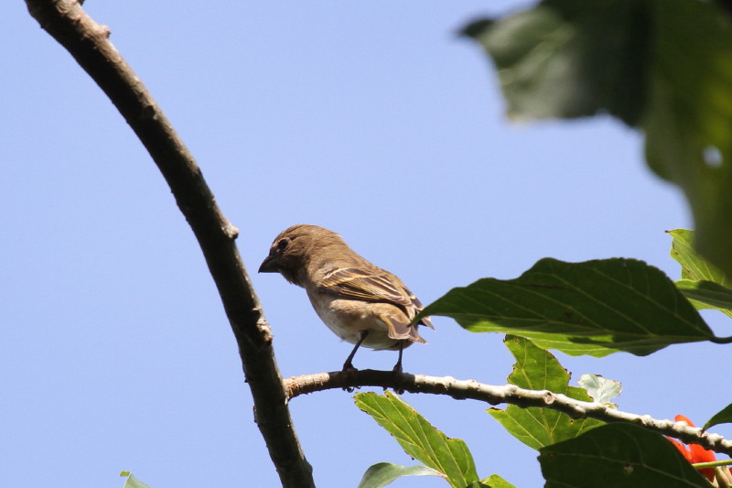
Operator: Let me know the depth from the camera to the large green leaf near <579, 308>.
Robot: Looks like 57.6 cm.
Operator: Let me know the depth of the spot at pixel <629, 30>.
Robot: Looks like 45.7 cm.
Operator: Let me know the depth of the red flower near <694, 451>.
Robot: Looks like 65.7 cm.
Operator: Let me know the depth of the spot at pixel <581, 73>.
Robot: Looks like 45.6 cm.
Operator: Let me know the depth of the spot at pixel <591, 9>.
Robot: Looks like 46.0 cm.
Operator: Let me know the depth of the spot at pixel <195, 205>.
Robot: Looks like 59.4 cm.
